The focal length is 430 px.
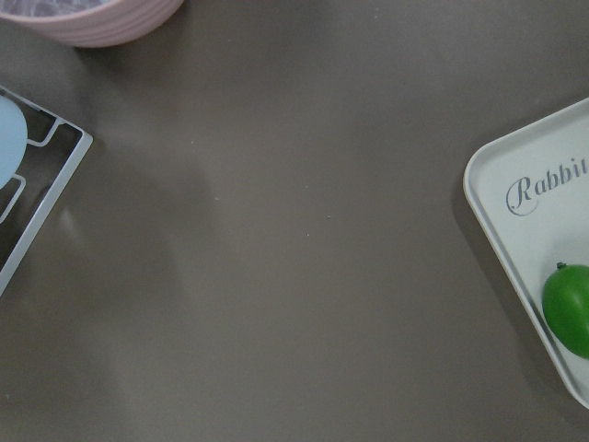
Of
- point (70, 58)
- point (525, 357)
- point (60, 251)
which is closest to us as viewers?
point (525, 357)

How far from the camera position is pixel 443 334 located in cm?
32.6

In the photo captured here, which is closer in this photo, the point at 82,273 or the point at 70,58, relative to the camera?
the point at 82,273

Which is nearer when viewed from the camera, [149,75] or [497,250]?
[497,250]

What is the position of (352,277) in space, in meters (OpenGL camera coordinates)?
(0.044, -0.042, -0.334)

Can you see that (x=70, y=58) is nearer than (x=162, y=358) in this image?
No

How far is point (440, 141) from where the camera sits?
1.137ft

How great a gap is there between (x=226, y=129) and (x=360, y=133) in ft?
0.359

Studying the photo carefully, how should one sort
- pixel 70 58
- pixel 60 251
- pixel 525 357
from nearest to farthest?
pixel 525 357 → pixel 60 251 → pixel 70 58

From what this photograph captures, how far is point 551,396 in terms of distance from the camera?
318 millimetres

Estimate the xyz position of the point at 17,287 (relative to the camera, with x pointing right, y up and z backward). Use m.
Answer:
(-0.221, -0.051, -0.340)

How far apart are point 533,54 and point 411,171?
144mm

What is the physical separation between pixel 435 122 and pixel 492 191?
71mm

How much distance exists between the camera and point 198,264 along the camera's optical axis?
0.339 metres

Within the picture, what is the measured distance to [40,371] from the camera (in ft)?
1.086

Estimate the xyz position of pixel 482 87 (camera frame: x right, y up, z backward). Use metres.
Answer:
(0.154, 0.112, -0.352)

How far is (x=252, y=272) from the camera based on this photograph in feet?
1.105

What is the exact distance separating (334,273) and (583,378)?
20.0cm

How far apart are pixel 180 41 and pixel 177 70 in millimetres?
26

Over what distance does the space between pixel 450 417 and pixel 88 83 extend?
0.394m

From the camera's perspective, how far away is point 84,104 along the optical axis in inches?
14.15

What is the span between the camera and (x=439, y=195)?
0.341 meters

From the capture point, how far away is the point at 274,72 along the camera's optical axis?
35.9 centimetres
